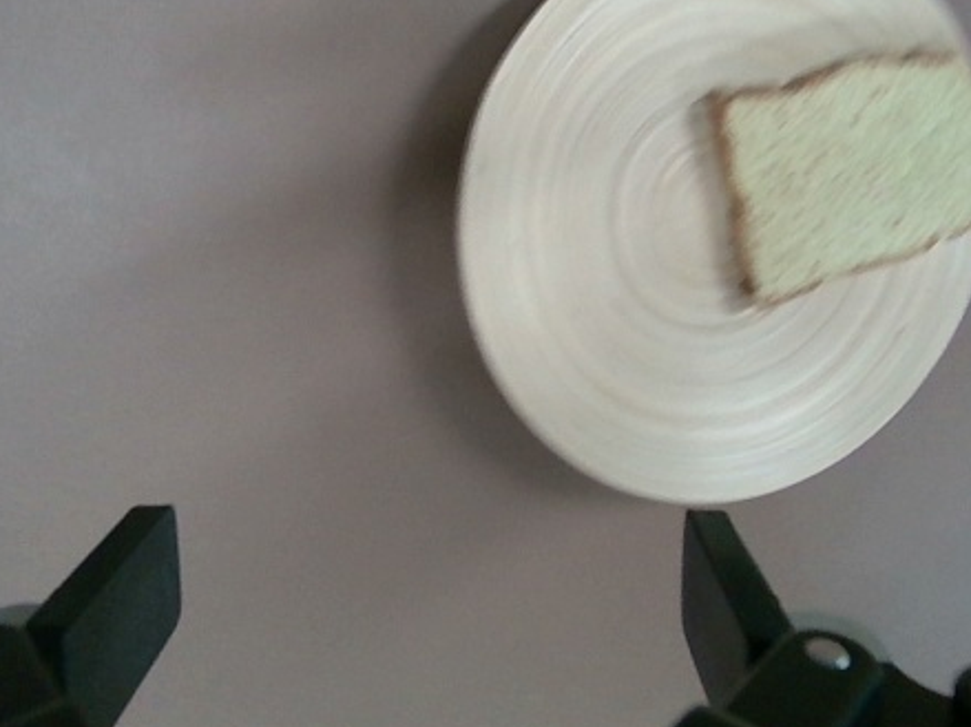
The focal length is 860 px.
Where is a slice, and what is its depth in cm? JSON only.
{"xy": [859, 162], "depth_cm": 44.5}
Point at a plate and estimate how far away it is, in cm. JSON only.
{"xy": [686, 394], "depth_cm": 46.0}
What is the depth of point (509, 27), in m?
0.433
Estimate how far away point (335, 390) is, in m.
0.433
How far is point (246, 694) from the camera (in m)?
0.443
